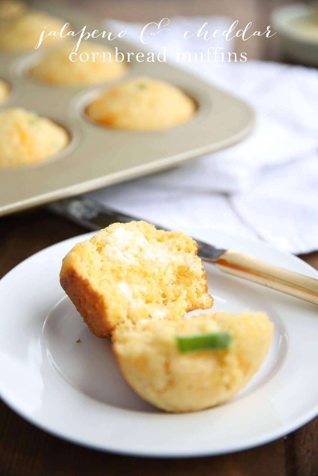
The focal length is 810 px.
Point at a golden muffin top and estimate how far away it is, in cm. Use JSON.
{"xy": [141, 105], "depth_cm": 52.4}
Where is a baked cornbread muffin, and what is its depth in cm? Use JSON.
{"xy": [192, 368], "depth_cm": 29.9}
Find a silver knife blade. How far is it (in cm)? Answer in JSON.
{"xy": [110, 216], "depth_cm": 42.5}
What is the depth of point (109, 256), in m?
0.352
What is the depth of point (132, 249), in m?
0.360
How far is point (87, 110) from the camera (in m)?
0.541
